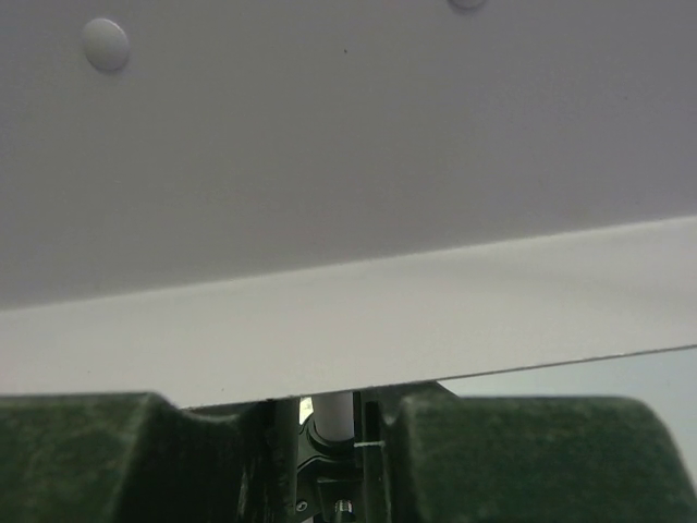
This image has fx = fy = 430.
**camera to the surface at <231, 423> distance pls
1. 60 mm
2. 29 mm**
1

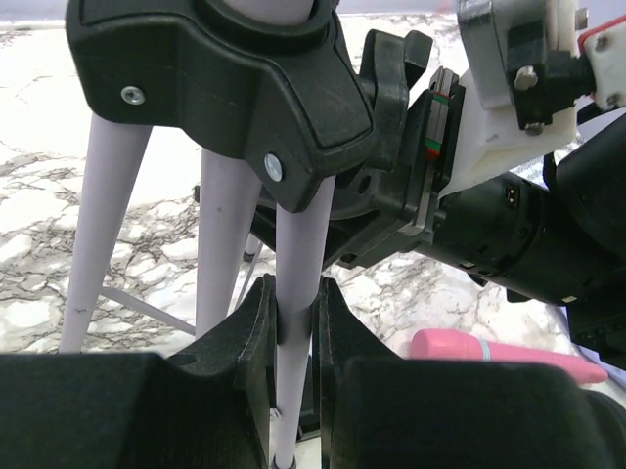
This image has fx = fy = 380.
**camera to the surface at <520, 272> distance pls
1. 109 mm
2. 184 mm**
2

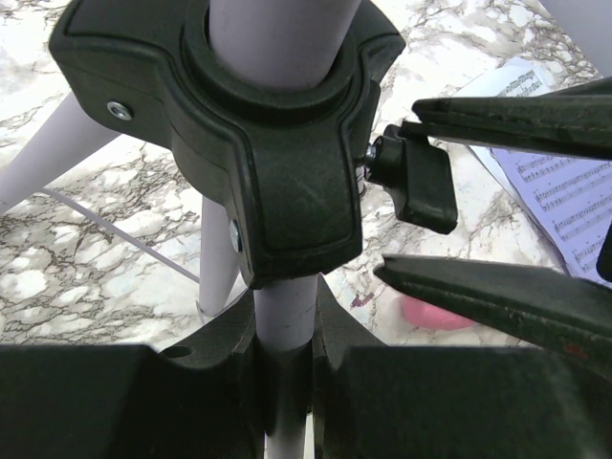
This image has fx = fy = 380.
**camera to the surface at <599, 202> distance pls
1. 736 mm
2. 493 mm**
2

